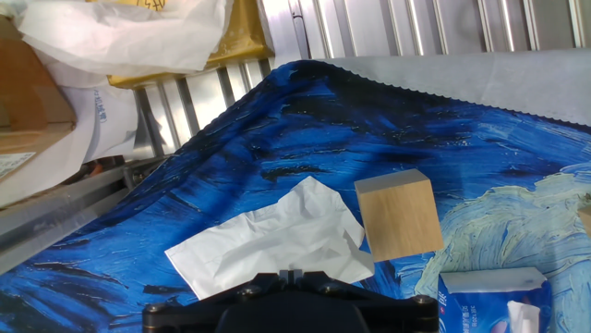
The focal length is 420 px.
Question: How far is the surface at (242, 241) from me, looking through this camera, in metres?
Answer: 0.403 m.

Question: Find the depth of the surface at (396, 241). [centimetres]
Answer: 34.7 cm.

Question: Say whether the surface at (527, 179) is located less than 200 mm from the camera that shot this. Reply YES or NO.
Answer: NO.

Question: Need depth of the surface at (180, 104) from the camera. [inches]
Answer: 15.6 in.

